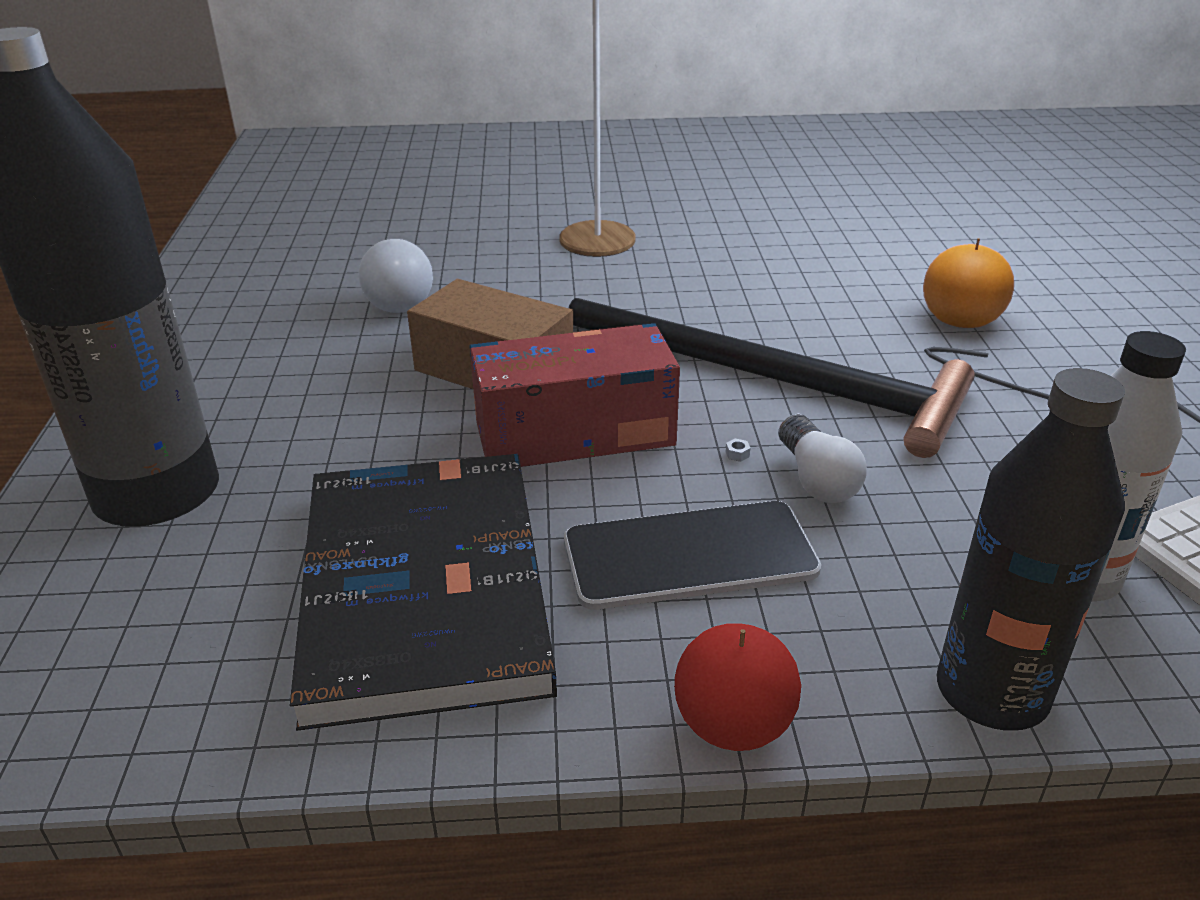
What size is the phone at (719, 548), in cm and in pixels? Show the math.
True span ≈ 15.7 cm
Edge pixels: (570, 569), (806, 537)
Span in the image = √((806 − 570)² + (569 − 537)²) = 238 px
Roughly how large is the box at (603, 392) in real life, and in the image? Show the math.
True span ≈ 14.7 cm
Edge pixels: (475, 407), (678, 384)
Span in the image = √((678 − 475)² + (407 − 384)²) = 204 px
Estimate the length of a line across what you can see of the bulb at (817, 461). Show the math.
True span ≈ 3.9 cm
Edge pixels: (803, 487), (831, 436)
Span in the image = √((831 − 803)² + (487 − 436)²) = 58 px
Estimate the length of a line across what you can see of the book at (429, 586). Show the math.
True span ≈ 14.3 cm
Edge pixels: (300, 603), (538, 572)
Span in the image = √((538 − 300)² + (603 − 572)²) = 240 px
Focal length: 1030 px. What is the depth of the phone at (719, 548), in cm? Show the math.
Depth = focal length × true span ÷ span in the image = 1030 × 15.7 ÷ 238 = 67.9 cm
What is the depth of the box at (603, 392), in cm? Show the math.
Depth = focal length × true span ÷ span in the image = 1030 × 14.7 ÷ 204 = 74.2 cm
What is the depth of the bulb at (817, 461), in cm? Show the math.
Depth = focal length × true span ÷ span in the image = 1030 × 3.9 ÷ 58 = 69.3 cm
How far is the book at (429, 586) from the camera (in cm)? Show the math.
Depth = focal length × true span ÷ span in the image = 1030 × 14.3 ÷ 240 = 61.4 cm
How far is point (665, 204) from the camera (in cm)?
116.5
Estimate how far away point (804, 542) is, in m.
0.676
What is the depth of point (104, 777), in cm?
53.9
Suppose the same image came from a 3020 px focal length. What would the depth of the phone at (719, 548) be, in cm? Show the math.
Depth = focal length × true span ÷ span in the image = 3020 × 15.7 ÷ 238 = 199.2 cm
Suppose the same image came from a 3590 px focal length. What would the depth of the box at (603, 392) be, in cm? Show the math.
Depth = focal length × true span ÷ span in the image = 3590 × 14.7 ÷ 204 = 258.7 cm
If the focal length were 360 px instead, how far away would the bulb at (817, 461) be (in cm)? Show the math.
Depth = focal length × true span ÷ span in the image = 360 × 3.9 ÷ 58 = 24.2 cm
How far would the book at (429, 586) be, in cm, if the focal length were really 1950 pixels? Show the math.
Depth = focal length × true span ÷ span in the image = 1950 × 14.3 ÷ 240 = 116.2 cm
